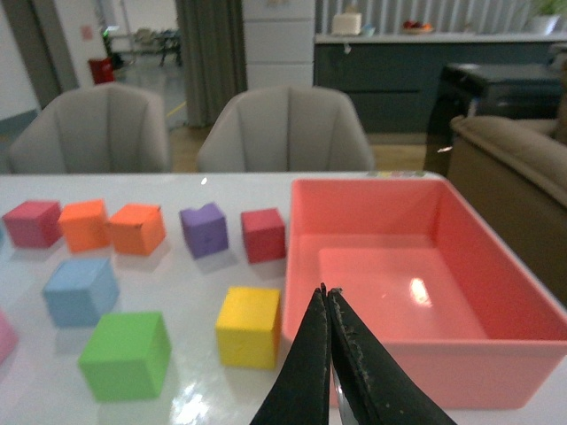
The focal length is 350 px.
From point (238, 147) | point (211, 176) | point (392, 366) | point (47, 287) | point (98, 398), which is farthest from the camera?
point (238, 147)

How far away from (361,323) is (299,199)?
0.491m

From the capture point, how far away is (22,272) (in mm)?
545

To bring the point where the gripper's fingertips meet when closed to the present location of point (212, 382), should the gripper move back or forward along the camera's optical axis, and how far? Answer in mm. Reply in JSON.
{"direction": "forward", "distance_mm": 276}

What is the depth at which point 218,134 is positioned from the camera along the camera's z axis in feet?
3.148

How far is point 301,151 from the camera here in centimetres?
102.7

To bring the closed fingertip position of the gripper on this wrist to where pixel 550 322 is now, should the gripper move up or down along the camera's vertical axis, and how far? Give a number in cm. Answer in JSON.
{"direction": "down", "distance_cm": 7.4}

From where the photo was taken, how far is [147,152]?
99.8 cm

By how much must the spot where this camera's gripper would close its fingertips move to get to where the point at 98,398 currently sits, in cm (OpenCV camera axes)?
(-19.6, 16.3, 25.5)

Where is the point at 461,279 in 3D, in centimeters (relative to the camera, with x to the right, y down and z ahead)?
(24.5, 8.6, 48.4)

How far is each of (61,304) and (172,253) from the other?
0.185m

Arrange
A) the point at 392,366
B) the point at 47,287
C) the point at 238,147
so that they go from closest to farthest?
the point at 392,366 → the point at 47,287 → the point at 238,147

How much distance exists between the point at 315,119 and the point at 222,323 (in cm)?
75.7

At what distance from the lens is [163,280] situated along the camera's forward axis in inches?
20.62

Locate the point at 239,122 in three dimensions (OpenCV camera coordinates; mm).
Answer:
(-126, -269, 1008)

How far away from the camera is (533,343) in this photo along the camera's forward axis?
0.939 feet

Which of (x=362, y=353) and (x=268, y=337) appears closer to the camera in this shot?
(x=362, y=353)

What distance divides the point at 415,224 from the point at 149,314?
1.419 ft

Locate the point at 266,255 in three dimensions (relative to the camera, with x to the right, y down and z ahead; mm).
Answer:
(-27, 60, 548)

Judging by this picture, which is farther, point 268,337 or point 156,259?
point 156,259

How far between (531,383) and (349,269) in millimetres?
259

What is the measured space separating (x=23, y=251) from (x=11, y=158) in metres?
0.630

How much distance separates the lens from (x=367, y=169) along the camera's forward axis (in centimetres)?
92.0

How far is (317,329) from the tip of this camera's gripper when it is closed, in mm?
21

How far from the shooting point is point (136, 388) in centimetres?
34.9

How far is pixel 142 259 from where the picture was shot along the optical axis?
566mm
